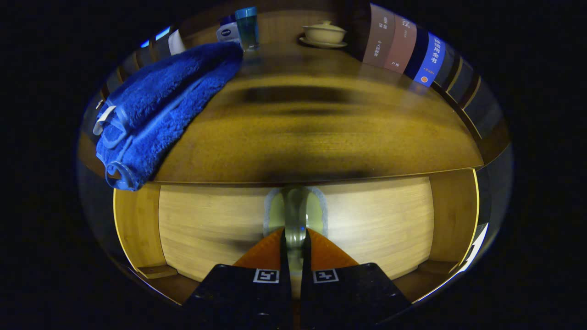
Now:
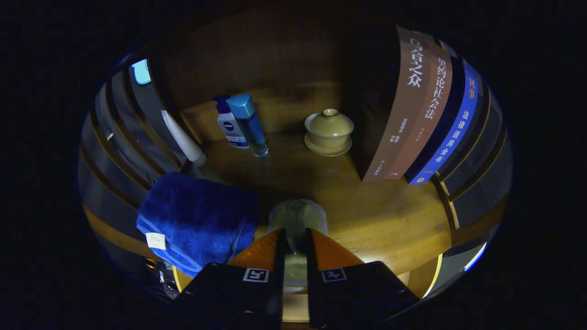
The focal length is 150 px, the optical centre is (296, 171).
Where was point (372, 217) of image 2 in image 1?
[383, 86]
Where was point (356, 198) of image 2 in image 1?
[358, 71]
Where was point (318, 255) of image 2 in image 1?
on the gripper
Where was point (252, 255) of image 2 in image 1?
on the gripper
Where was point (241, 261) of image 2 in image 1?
on the gripper
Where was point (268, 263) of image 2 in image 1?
on the gripper
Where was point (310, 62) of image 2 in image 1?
out of view
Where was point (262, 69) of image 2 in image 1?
out of view
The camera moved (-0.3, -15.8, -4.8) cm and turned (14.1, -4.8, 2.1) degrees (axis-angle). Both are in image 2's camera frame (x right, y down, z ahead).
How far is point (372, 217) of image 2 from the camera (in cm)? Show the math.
Same point in image 1: (383, 86)
Lens distortion: too large to triangulate
Depth ≈ 18.6 cm
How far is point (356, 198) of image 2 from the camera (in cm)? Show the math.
Same point in image 1: (358, 71)
Lens distortion: too large to triangulate
Depth ≈ 21.0 cm
